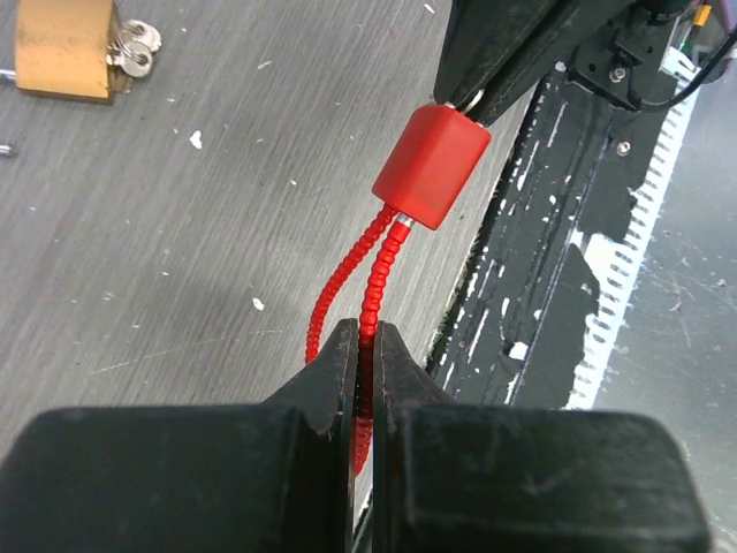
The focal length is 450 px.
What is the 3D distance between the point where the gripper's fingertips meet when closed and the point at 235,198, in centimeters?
16.5

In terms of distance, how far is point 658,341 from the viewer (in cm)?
34.9

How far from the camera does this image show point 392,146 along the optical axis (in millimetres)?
303

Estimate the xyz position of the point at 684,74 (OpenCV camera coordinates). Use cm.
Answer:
(25.9, -16.7, 36.6)

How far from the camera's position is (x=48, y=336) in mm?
250

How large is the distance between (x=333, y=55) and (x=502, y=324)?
0.707 ft

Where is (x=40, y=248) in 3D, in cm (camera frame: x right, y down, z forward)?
(-18.4, -1.7, 25.1)

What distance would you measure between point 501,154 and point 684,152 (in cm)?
16.6

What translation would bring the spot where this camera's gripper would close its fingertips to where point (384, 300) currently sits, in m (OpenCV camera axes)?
(0.012, -0.003, 0.150)

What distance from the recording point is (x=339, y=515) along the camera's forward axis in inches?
2.71

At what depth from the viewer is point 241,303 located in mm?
277

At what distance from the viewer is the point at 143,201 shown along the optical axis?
26.4cm

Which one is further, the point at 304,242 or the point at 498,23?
the point at 304,242

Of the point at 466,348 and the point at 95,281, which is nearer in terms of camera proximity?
the point at 95,281

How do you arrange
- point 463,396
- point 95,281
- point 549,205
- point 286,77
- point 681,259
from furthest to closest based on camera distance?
point 681,259 > point 549,205 > point 463,396 > point 286,77 > point 95,281

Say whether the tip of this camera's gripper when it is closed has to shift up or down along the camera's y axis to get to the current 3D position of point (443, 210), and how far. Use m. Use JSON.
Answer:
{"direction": "up", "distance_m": 0.036}

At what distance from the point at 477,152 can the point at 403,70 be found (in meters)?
0.212

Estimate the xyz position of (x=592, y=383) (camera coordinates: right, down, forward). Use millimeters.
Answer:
(166, 78, 334)

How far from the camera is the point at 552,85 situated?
1.103 ft

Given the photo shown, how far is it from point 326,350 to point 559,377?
0.879 feet

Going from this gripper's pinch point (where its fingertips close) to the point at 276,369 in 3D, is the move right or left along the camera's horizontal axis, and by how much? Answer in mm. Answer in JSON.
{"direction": "left", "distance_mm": 55}

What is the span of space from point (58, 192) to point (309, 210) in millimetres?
143

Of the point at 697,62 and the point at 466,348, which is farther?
the point at 697,62

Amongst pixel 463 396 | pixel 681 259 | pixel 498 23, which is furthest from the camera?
pixel 681 259

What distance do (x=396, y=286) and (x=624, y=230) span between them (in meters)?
0.187

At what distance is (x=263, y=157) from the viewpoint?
0.282m

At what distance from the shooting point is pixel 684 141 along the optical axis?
1.191ft
